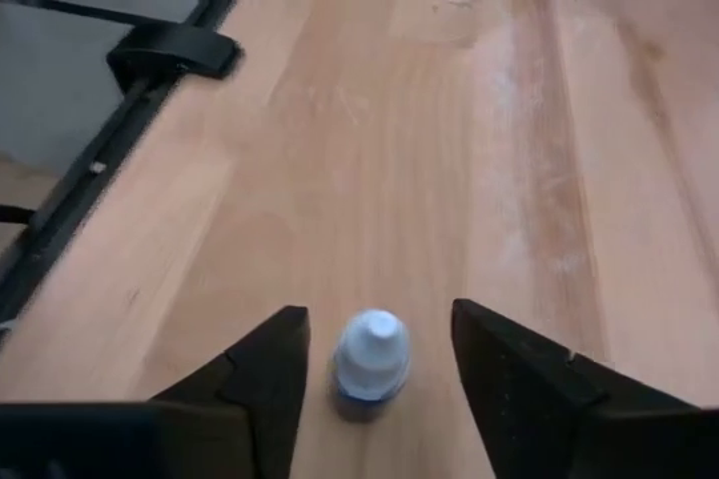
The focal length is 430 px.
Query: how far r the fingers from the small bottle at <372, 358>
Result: about 22mm
